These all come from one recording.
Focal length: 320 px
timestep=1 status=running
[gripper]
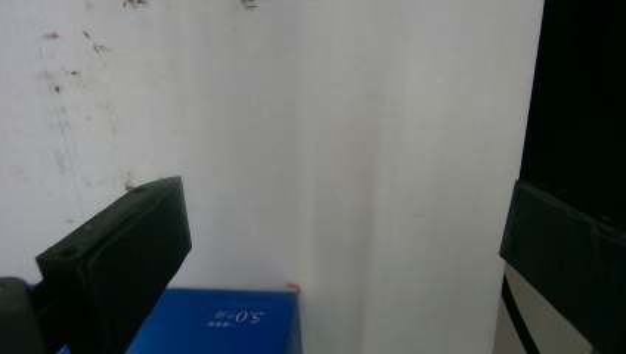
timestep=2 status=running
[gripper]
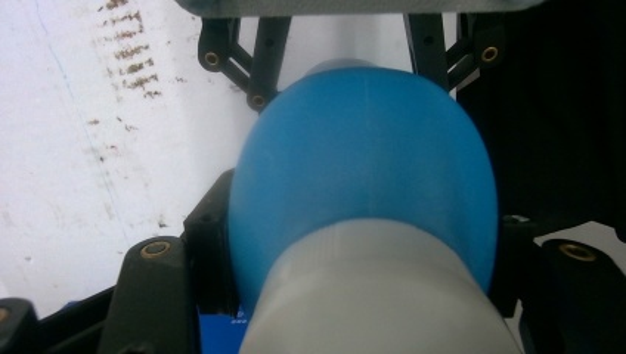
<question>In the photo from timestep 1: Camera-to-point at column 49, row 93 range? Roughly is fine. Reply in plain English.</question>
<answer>Relative to the camera, the point at column 49, row 93 sits at a depth of 21 cm.</answer>
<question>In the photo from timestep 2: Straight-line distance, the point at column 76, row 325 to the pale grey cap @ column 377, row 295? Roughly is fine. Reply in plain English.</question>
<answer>The point at column 76, row 325 and the pale grey cap @ column 377, row 295 sit about 6 cm from each other.</answer>
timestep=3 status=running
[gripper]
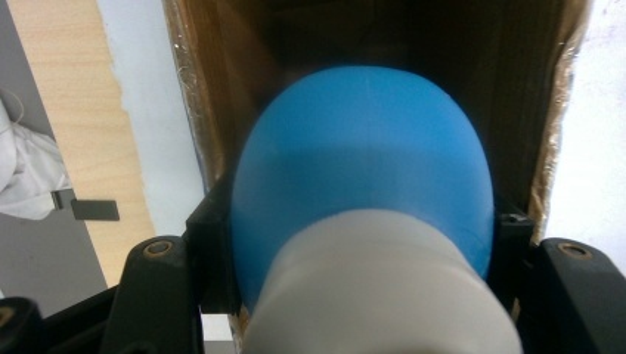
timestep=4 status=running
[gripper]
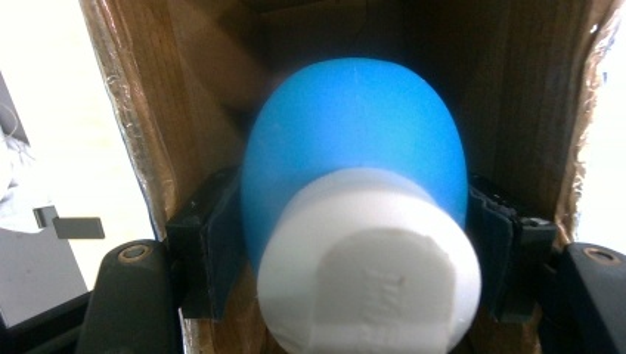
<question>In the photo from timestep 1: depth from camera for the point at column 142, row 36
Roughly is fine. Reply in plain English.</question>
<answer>The z-distance from the camera to the point at column 142, row 36 is 19 cm.</answer>
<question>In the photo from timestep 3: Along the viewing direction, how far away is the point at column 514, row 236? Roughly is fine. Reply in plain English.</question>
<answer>The depth of the point at column 514, row 236 is 7 cm.</answer>
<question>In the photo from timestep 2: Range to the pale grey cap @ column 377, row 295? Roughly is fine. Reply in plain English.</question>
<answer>Along the camera's viewing axis, the pale grey cap @ column 377, row 295 is 5 cm out.</answer>
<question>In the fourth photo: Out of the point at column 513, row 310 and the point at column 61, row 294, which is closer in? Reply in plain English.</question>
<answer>The point at column 513, row 310 and the point at column 61, row 294 differ in depth, and the closer of them is the point at column 513, row 310.</answer>
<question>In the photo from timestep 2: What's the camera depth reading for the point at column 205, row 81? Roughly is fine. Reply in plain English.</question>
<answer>The camera sees the point at column 205, row 81 at a depth of 24 cm.</answer>
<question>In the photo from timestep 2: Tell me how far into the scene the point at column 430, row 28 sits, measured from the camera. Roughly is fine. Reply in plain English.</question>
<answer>From the lens, the point at column 430, row 28 is about 9 cm away.</answer>
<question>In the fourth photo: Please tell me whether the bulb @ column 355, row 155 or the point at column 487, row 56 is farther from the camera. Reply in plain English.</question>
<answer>Ranking the bulb @ column 355, row 155 and the point at column 487, row 56 by depth, the farther comes out as the point at column 487, row 56.</answer>
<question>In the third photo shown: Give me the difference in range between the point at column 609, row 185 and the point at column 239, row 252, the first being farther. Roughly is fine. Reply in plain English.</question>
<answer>The depth offset of the point at column 609, row 185 relative to the point at column 239, row 252 is 17 cm.</answer>
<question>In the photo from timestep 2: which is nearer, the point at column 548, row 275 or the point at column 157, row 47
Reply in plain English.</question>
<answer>Of the point at column 548, row 275 and the point at column 157, row 47, the one in front from the camera's view is the point at column 548, row 275.</answer>
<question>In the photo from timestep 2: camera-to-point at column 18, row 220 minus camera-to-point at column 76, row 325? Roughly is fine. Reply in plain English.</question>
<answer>The additional distance from the camera to the point at column 18, row 220, beyond the point at column 76, row 325, is 24 cm.</answer>
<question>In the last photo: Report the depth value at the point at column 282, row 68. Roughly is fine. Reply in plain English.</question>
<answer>The scene depth at the point at column 282, row 68 is 22 cm.</answer>
